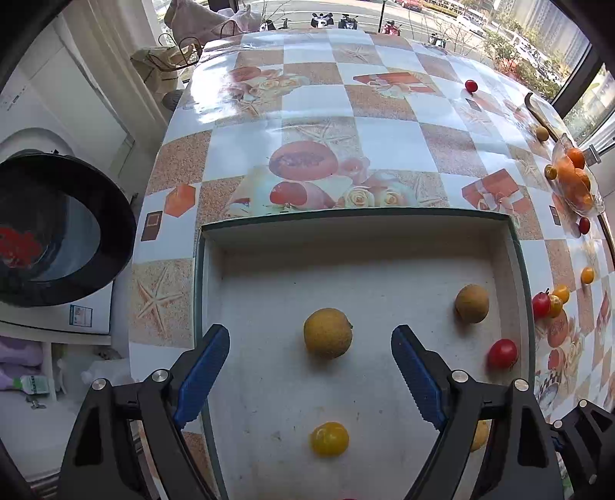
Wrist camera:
Find the depth of the spot at pixel (491, 269). Report lengths in m. Format: JSON
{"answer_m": 0.148}
I'd like the distance from the camera to the spot at pixel (155, 245). Report lengths in m. Format: JSON
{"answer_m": 0.157}
Is the spot at pixel (463, 171) more than 0.11m from where the picture was taken? Format: JSON
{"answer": true}
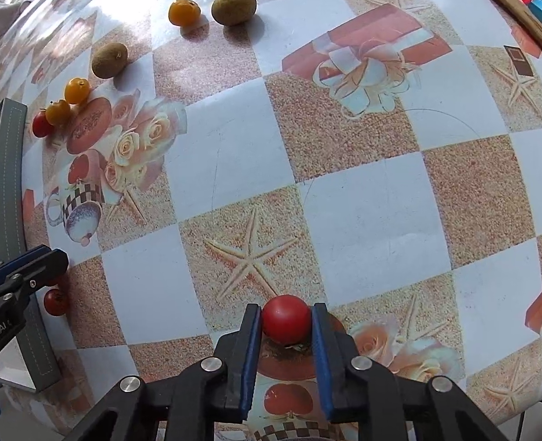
Find the depth of the spot at pixel (185, 44). Report lengths in m. Format: JSON
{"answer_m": 0.146}
I'd like the distance from the camera to the spot at pixel (505, 170). Report lengths in m. Format: JSON
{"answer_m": 0.107}
Is the spot at pixel (180, 411) more than 0.03m from where the picture was taken? Format: JSON
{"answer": true}
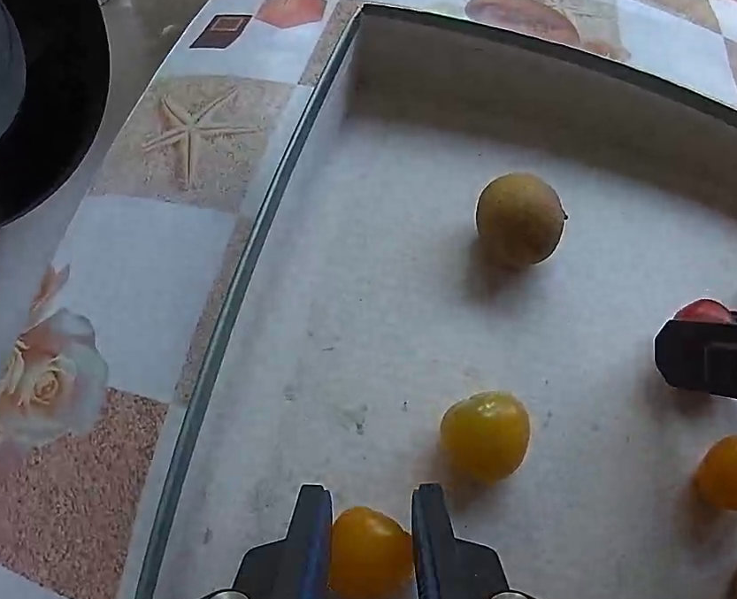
Find the depth of the spot at pixel (59, 143). Report lengths in m. Format: JSON
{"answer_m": 0.478}
I'd like the distance from the camera to the spot at pixel (395, 11). Report lengths in m. Format: JSON
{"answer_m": 0.168}
Is the spot at pixel (231, 546) more than 0.2m from where the picture was taken? Format: JSON
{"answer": false}
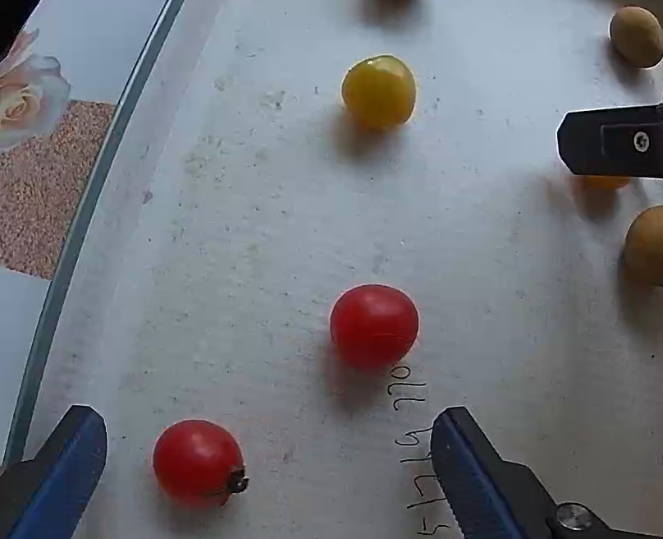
Find the depth of the spot at pixel (96, 74). Report lengths in m. Format: JSON
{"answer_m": 0.158}
I'd like the distance from the camera to the spot at pixel (520, 462). Report lengths in m. Format: JSON
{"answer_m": 0.130}
Is the spot at pixel (305, 142) more than 0.1m from where the picture was taken? Format: JSON
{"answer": true}
